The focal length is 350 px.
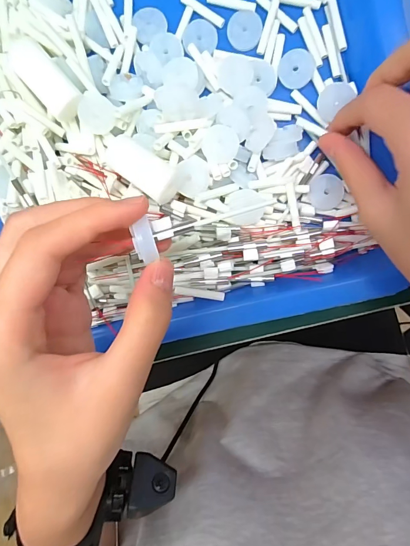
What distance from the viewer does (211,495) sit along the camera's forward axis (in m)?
0.25

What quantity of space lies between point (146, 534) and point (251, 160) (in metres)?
0.26

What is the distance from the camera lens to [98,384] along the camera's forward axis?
13.5cm

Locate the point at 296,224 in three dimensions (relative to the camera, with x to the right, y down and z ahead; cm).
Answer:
(5.5, -2.9, 21.2)

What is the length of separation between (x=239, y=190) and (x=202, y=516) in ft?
0.69

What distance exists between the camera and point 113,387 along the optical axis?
134 mm

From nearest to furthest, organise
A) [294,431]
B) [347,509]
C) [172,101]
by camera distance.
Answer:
[172,101]
[347,509]
[294,431]

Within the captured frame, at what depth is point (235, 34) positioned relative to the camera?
0.21 metres

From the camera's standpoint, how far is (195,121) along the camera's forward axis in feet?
0.65

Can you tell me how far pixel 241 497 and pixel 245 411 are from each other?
4.03 inches

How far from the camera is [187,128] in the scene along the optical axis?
200 millimetres

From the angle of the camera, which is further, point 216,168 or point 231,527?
point 231,527

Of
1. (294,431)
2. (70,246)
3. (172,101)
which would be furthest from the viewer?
(294,431)

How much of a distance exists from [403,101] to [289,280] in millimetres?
106

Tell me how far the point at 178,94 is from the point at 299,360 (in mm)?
334

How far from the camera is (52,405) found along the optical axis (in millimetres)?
134

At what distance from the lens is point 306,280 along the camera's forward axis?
21.3 cm

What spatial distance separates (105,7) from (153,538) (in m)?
0.34

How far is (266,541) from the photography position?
0.21 meters

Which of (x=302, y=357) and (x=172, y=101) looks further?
(x=302, y=357)

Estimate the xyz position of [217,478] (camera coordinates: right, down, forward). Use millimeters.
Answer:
(10, 155, 267)

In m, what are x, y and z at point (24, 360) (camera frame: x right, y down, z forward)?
(-0.065, 0.032, 0.127)

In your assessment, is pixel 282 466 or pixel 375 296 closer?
pixel 375 296
